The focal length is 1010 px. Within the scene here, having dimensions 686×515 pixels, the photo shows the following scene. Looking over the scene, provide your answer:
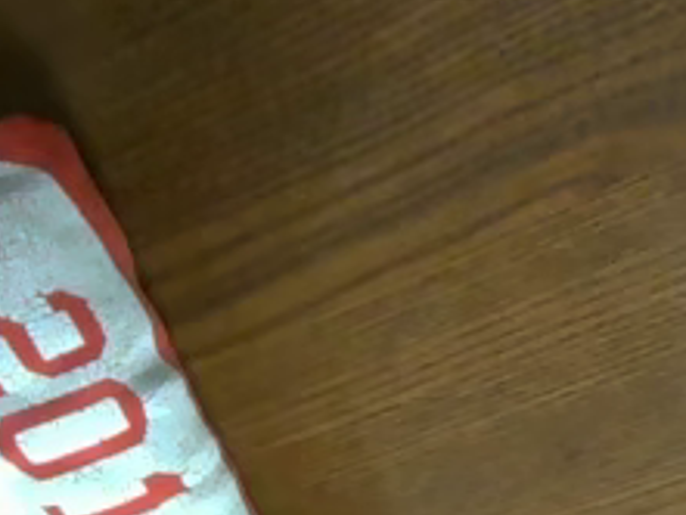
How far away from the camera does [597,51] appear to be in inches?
8.07

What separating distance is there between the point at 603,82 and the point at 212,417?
121 millimetres

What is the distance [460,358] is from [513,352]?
0.01 m

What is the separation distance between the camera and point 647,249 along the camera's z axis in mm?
209

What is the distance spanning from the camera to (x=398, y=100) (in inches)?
8.64

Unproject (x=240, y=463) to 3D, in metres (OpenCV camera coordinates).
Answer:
(-0.024, 0.051, 0.248)

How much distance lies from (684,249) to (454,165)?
0.05 metres

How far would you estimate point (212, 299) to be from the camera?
24.2 centimetres

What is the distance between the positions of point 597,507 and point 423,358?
53 mm

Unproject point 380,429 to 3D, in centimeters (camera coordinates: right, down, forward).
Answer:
(0.9, 4.1, 23.6)

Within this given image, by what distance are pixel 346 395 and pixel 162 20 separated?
0.09 meters

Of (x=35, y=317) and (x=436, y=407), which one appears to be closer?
(x=35, y=317)

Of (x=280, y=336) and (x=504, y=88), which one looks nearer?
(x=504, y=88)

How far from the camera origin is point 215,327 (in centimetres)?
24.3

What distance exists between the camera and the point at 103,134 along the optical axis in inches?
9.51

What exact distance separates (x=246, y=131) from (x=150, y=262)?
1.56 inches

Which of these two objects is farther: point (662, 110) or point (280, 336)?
point (280, 336)

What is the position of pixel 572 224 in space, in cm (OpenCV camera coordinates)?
(4.9, -0.7, 21.3)

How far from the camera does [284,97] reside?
227mm

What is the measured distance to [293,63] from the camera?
225 millimetres

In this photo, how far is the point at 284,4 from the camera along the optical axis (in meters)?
0.22
